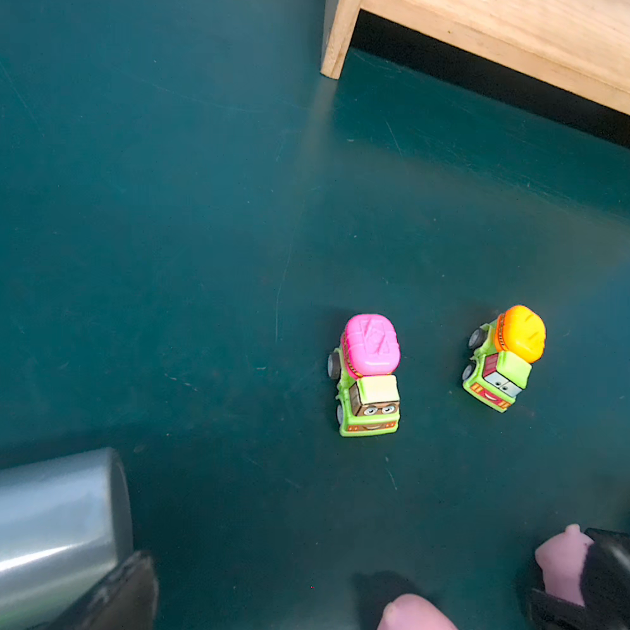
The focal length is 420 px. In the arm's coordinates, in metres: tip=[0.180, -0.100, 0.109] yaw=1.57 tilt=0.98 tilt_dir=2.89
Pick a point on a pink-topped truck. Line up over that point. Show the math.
Pink-topped truck: pixel (369, 374)
Spot straight below the gripper: (279, 561)
Offset right in the picture ≈ 0.031 m
Offset up in the picture ≈ 0.071 m
Picture right, in the arm's axes = (cos(yaw), sin(yaw)) = (cos(1.57), sin(1.57)) = (0.001, 1.000)
Picture up, in the arm's axes = (-sin(yaw), cos(yaw)) = (-1.000, 0.001)
Move = offset right × picture right + offset up × picture up = 0.031 × (0.001, 1.000) + 0.071 × (-1.000, 0.001) = (-0.071, 0.031) m
New position = tip + move = (0.180, -0.100) + (-0.071, 0.031) = (0.109, -0.069) m
Length of the move = √((-0.071)² + 0.031²) = 0.077 m
Lined up before the move (within 0.02 m)? 0.077 ≥ 0.02, so no
